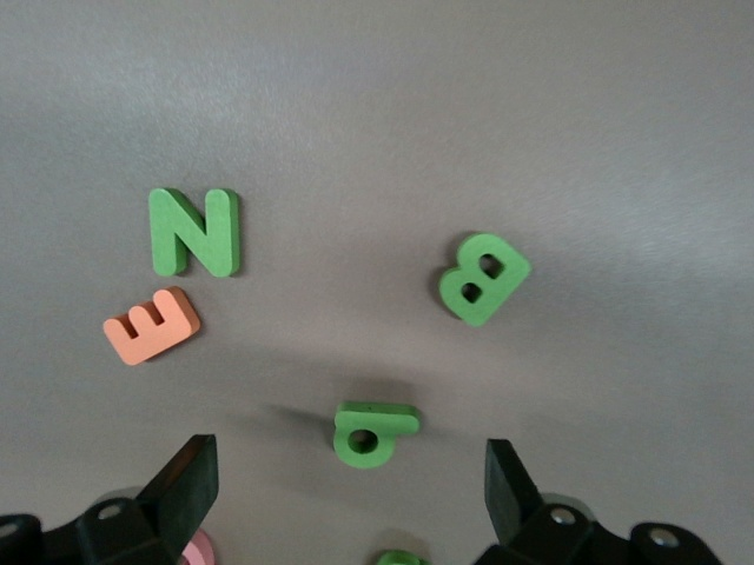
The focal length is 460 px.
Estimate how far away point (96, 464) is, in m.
0.190
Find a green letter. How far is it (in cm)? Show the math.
Position in the image: (179, 230)
Edge pixels: (151, 233), (238, 233)
Apparent span = 238 - 151 = 87 px
Actual span ≈ 3.1 cm
Distance from the camera = focal length · actual span / apparent span = 460 · 3.1 / 87 = 16.4 cm
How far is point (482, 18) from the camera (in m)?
0.155
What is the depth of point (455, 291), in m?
0.166
